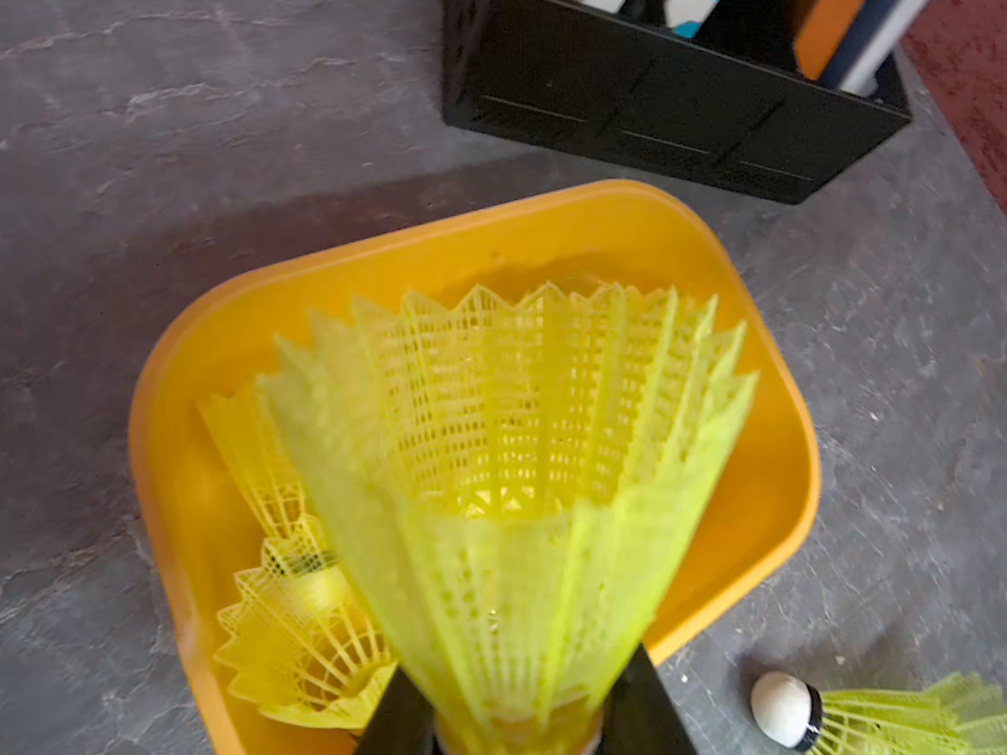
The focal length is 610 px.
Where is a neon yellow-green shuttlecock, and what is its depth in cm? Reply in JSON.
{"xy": [309, 653], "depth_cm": 19.7}
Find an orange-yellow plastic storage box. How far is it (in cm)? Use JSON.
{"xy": [597, 233], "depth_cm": 29.2}
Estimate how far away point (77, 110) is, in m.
0.259
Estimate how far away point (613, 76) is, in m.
0.303
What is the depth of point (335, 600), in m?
0.208
